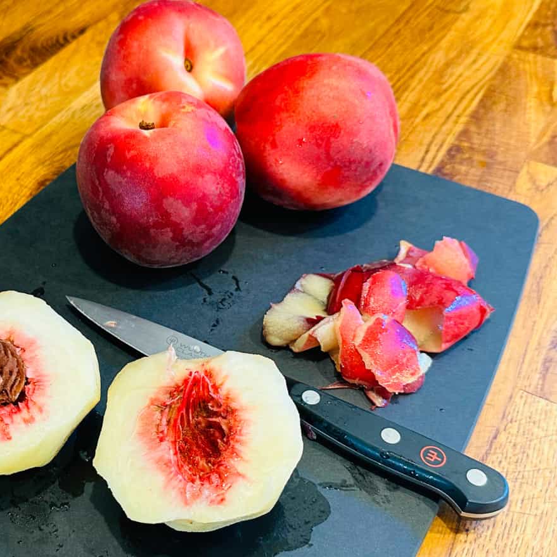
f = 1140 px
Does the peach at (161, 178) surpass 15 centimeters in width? No.
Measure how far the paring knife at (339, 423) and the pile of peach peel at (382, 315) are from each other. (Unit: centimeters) 5.3 centimeters.
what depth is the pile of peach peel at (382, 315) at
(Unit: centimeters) 47.0 centimeters.
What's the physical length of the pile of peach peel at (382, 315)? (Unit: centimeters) 9.1 centimeters.
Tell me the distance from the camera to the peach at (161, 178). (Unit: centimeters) 48.0 centimeters.
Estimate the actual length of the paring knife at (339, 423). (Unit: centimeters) 18.5 centimeters.
